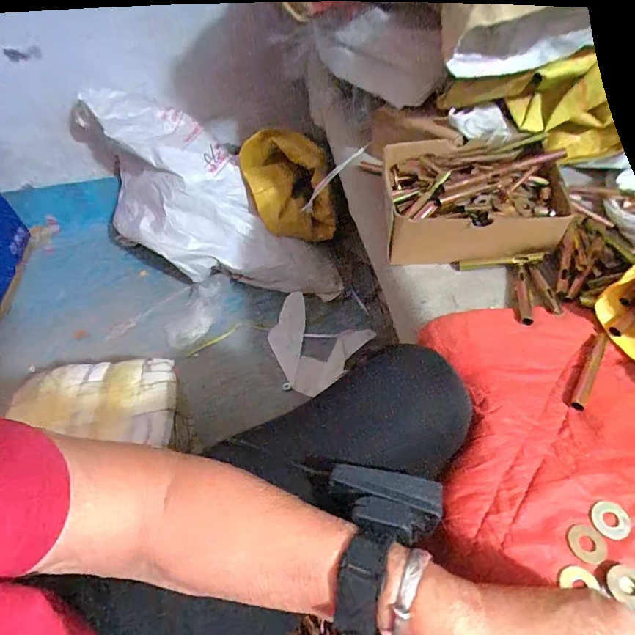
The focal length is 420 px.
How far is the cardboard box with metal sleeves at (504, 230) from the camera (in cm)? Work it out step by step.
Opposite edges: (384, 202), (570, 202)
Real size: about 21.5 cm
Size in the image = 570 - 384 = 186 px
Distance = focal length * real size / size in the image = 420 * 21.5 / 186 = 48.5 cm
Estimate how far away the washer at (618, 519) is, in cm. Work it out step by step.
Opposite edges: (590, 520), (631, 520)
Real size: about 2.9 cm
Size in the image = 631 - 590 = 41 px
Distance = focal length * real size / size in the image = 420 * 2.9 / 41 = 29.7 cm
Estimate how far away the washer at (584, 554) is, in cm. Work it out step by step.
Opposite edges: (567, 544), (606, 544)
Real size: about 2.7 cm
Size in the image = 606 - 567 = 39 px
Distance = focal length * real size / size in the image = 420 * 2.7 / 39 = 29.1 cm
